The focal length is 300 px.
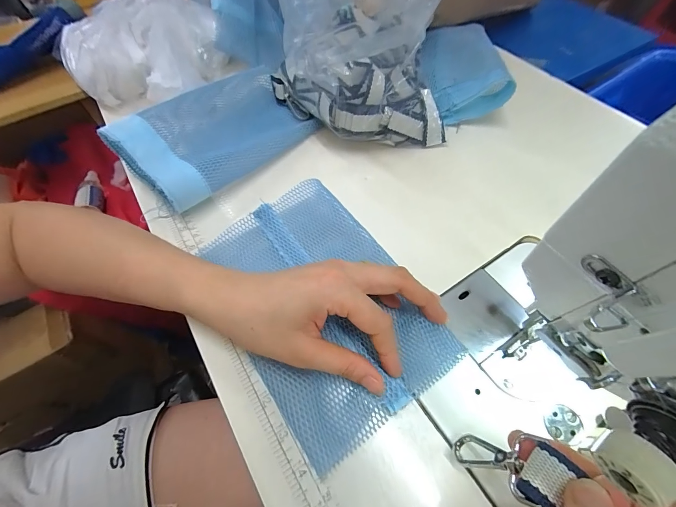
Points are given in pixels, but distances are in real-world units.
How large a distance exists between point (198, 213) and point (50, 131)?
1.727ft

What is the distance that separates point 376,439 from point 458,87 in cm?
37.9

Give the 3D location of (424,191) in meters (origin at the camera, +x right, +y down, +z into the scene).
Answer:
(0.093, -0.067, 0.327)

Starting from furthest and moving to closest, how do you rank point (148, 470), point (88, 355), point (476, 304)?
point (88, 355) → point (148, 470) → point (476, 304)

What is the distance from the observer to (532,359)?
0.762 ft

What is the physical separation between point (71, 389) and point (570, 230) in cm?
75.0

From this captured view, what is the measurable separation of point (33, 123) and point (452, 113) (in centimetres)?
73.1

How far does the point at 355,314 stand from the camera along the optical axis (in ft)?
0.635

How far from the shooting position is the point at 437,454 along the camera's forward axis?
20.5cm

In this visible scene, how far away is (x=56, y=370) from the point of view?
492 mm

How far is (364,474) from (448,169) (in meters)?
0.297

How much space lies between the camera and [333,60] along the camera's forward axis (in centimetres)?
29.0

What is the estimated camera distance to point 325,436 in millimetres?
210

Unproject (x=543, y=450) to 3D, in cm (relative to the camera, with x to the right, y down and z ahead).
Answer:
(10.2, 9.8, 15.2)

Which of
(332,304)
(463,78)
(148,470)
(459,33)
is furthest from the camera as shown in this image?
(459,33)

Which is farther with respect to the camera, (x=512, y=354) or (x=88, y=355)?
(x=88, y=355)

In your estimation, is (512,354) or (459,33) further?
(459,33)

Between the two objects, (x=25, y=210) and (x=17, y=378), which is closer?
(x=25, y=210)

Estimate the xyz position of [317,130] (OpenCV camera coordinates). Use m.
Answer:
(-0.024, -0.148, 0.366)

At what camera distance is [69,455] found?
13.09 inches

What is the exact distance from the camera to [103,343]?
0.544 meters

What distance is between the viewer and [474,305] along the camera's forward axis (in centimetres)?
25.5

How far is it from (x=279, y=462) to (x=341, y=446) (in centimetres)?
4.2
